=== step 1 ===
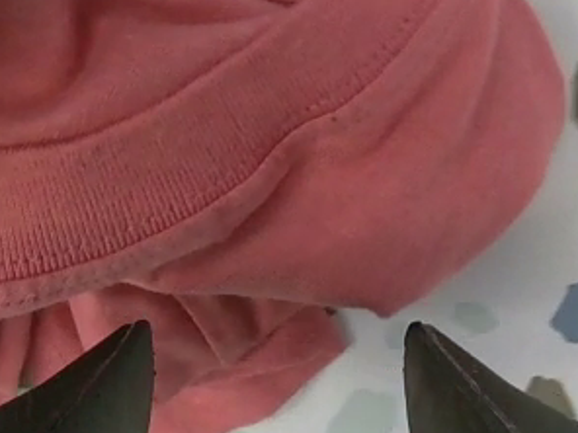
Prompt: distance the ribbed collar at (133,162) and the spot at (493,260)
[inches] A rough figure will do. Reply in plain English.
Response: Measured point to point, the ribbed collar at (133,162) and the spot at (493,260) are 3 inches apart.

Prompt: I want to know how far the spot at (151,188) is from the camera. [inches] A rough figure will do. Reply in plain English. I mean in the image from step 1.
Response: The spot at (151,188) is at a depth of 5 inches.

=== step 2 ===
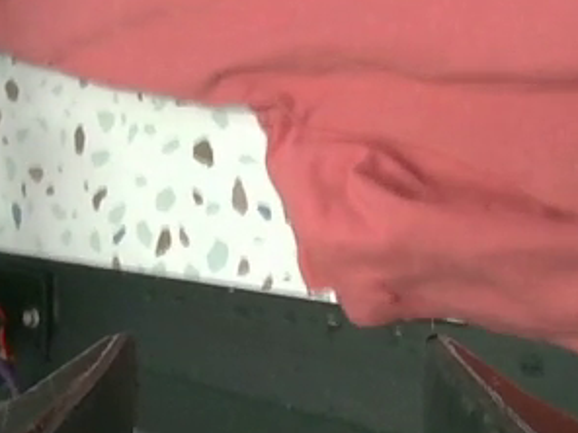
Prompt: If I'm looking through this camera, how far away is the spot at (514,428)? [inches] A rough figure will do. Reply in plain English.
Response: The distance between the lens and the spot at (514,428) is 4 inches.

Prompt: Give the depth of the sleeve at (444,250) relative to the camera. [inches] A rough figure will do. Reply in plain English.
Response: The sleeve at (444,250) appears at a camera distance of 14 inches.

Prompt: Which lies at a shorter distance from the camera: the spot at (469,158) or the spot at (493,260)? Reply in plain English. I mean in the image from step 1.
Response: The spot at (469,158) and the spot at (493,260) differ in depth, and the closer of them is the spot at (469,158).

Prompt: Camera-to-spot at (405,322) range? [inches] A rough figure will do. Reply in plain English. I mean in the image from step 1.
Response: The spot at (405,322) appears at a camera distance of 7 inches.

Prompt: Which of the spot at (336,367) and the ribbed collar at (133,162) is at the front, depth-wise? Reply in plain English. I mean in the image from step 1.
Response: Of the spot at (336,367) and the ribbed collar at (133,162), the shallower in depth is the ribbed collar at (133,162).

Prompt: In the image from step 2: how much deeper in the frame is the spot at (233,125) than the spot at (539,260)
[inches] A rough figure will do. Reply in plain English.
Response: Compared with the spot at (539,260), the spot at (233,125) is farther from the lens by 5 inches.

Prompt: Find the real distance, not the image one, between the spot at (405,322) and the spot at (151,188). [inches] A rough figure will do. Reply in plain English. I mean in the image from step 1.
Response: The spot at (405,322) and the spot at (151,188) are 3 inches apart.

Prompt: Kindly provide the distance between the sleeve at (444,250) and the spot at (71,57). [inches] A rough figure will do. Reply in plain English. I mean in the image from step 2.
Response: The segment joining the sleeve at (444,250) and the spot at (71,57) has a length of 13 inches.

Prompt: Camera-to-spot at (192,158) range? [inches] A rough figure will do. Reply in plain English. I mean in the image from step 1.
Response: The spot at (192,158) sits 5 inches from the camera.

